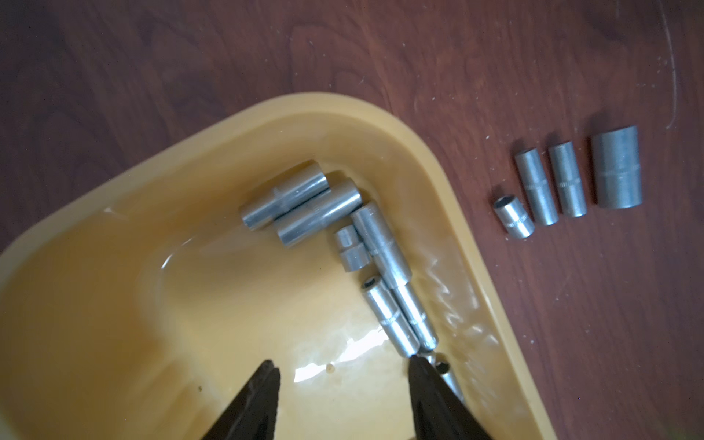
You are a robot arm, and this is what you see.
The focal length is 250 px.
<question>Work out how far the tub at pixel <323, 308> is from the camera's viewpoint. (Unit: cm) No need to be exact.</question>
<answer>15 centimetres</answer>
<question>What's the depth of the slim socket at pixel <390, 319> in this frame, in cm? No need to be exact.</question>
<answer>15 centimetres</answer>
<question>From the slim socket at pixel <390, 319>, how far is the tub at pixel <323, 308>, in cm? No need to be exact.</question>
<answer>4 centimetres</answer>
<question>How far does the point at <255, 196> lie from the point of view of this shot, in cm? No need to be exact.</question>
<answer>14 centimetres</answer>
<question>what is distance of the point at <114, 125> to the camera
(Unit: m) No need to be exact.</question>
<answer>0.13 metres</answer>
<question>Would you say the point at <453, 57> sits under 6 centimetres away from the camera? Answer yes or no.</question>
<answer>no</answer>
